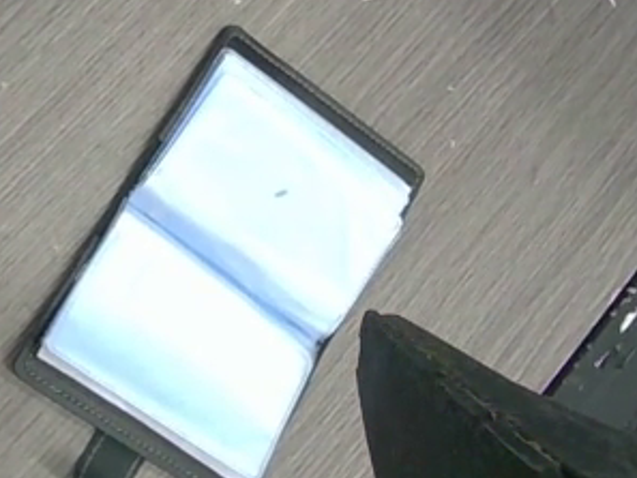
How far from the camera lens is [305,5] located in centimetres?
38.1

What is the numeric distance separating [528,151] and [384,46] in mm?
83

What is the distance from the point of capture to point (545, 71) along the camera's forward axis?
1.432 feet

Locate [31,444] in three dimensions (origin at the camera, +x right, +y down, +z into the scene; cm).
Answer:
(-10.4, 7.5, 32.5)

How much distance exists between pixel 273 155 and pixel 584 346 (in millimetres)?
177

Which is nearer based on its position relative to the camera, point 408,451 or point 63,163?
point 408,451

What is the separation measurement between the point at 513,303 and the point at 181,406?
0.535 feet

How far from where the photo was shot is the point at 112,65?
342 mm

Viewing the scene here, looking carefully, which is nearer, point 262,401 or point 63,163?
point 63,163

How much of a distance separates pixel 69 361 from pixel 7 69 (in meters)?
0.108

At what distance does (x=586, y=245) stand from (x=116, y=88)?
0.226m

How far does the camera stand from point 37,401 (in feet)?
1.072

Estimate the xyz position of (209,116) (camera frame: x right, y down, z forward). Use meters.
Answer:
(-0.042, -0.046, 0.350)

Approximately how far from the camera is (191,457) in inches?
13.37

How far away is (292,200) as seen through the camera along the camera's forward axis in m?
0.364

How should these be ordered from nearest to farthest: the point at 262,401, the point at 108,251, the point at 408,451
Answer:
the point at 408,451
the point at 108,251
the point at 262,401

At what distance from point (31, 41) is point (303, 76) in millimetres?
110

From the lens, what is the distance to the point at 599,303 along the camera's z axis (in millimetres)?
447

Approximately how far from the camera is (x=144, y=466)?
1.133 ft

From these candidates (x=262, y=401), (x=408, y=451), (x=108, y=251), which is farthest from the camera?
(x=262, y=401)

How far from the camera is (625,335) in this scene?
453mm

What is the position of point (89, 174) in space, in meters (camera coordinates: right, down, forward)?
(-0.086, -0.024, 0.336)
